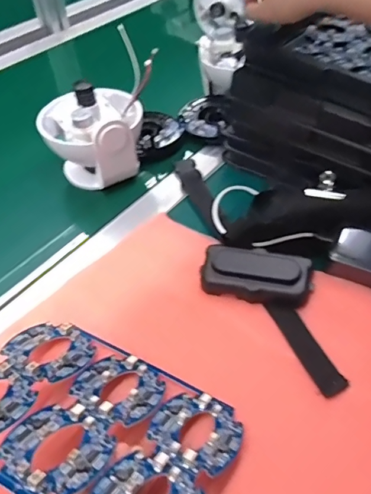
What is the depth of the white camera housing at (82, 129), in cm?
53.4
